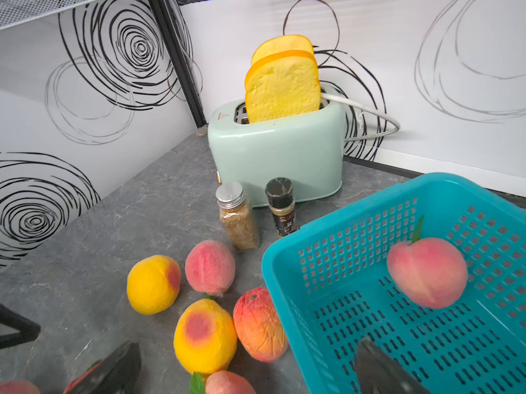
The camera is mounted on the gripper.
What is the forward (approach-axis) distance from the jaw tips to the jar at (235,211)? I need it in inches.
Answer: 9.0in forward.
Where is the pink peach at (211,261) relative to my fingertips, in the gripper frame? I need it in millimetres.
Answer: It's 52mm left, 119mm down and 176mm forward.
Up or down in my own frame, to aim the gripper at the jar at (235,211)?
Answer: It's down in the gripper's frame.
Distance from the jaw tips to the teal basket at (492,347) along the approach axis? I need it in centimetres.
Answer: The teal basket at (492,347): 8.8cm.
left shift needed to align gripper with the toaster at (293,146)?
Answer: No.
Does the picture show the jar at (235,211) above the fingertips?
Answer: Yes.
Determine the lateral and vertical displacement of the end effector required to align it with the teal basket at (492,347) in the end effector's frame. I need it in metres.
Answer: Go 0.261m right and 0.152m down.
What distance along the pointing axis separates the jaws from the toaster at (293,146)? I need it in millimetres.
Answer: Approximately 282mm.
